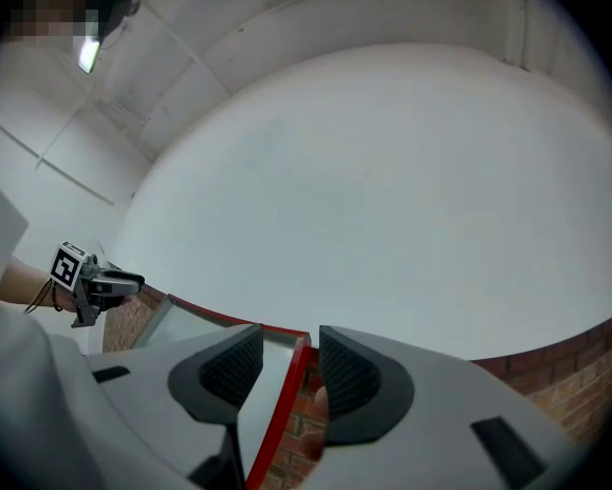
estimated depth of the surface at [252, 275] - 10 inches
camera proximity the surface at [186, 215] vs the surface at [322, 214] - The surface at [322, 214]
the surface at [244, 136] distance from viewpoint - 18 inches
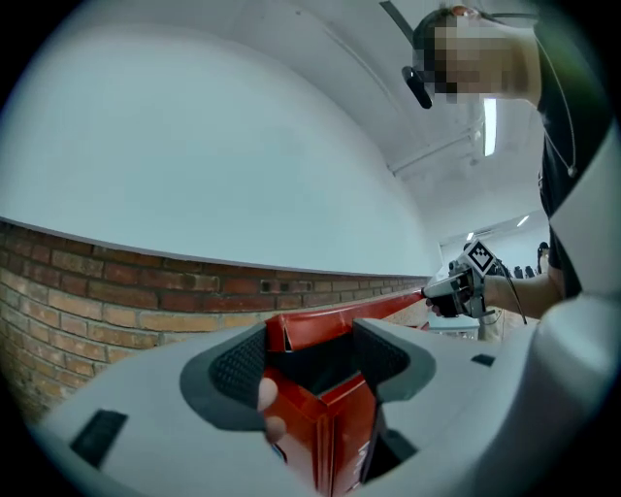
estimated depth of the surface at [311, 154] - 24 inches
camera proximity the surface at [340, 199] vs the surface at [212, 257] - The surface at [212, 257]
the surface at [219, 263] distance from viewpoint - 13 inches
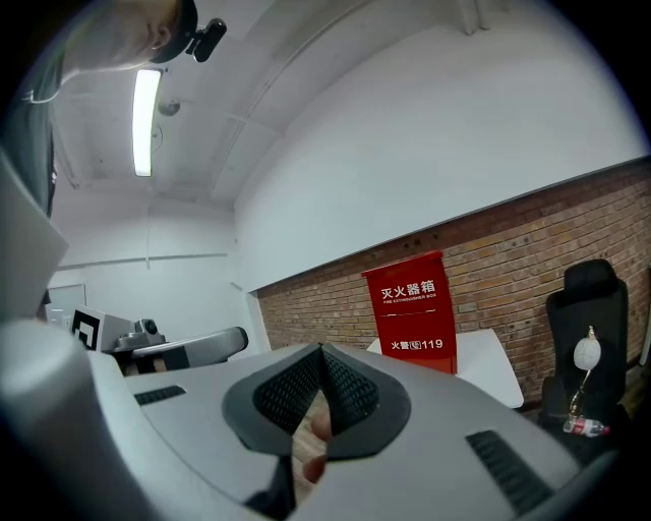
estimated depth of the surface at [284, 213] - 61 inches
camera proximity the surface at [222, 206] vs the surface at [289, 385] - The surface at [289, 385]
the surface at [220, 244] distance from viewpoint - 89 inches
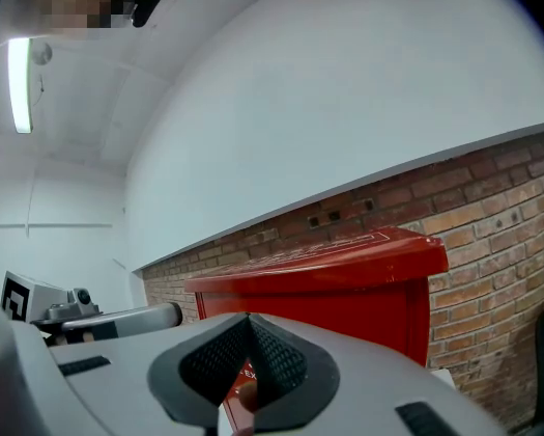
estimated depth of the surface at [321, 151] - 17 inches
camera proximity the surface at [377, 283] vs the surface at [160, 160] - The surface at [377, 283]
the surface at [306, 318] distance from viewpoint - 5 inches
